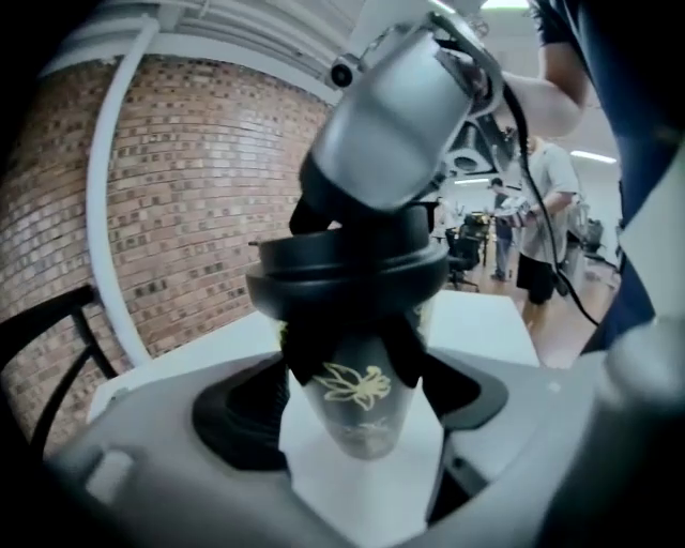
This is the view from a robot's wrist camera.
- Give me the range from the camera to point column 289, row 218. Answer in m.
- 1.107 m
- Quick one: depth of point column 214, row 158 in m?
- 0.652 m
- How much more remote from the camera is point column 290, row 189 than point column 212, row 349 in m?
- 0.827 m
- depth check: point column 277, row 213 vs point column 214, row 294, which is farther
- point column 277, row 213
